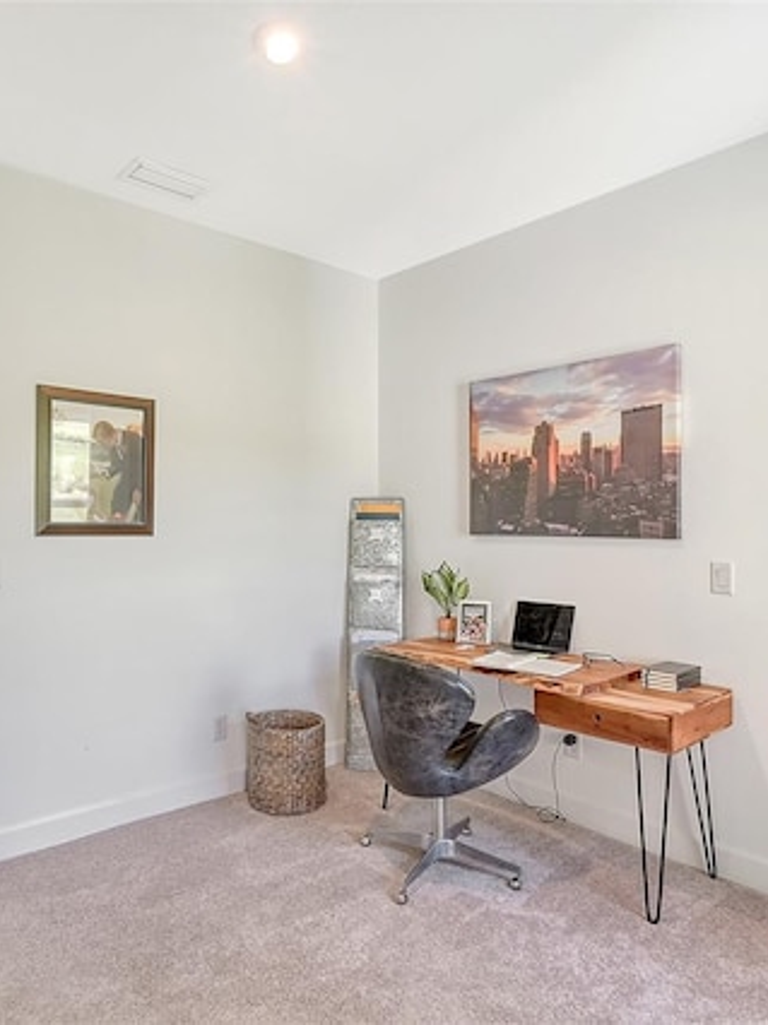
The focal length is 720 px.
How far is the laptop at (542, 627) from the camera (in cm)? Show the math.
Edges: (513, 623), (572, 630)
True size ≈ 26.7 cm
Size in pixels = sqrt((572 - 513)^2 + (630 - 623)^2) = 59 px
Distance from the camera = focal length * true size / size in pixels = 720 * 26.7 / 59 = 325.8 cm
